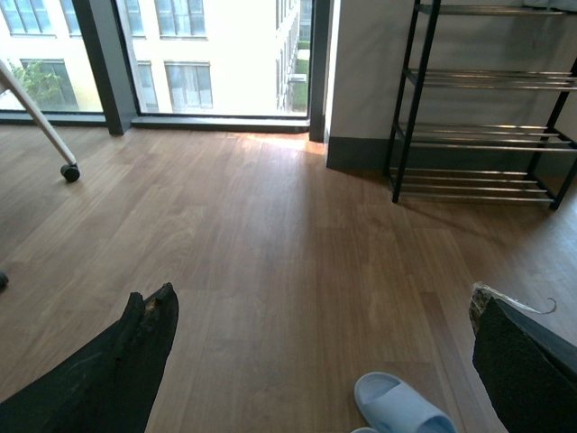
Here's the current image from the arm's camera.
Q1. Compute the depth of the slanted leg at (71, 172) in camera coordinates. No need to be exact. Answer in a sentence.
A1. Its depth is about 122 cm.

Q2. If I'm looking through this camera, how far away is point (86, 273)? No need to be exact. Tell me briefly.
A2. 85 cm, roughly.

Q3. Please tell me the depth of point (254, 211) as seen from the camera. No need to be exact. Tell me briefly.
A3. Around 108 cm.

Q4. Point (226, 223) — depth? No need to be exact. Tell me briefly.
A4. Around 102 cm.

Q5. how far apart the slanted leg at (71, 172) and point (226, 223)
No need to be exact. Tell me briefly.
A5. About 62 cm.

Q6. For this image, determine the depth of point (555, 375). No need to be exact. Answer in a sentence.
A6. Its depth is about 7 cm.

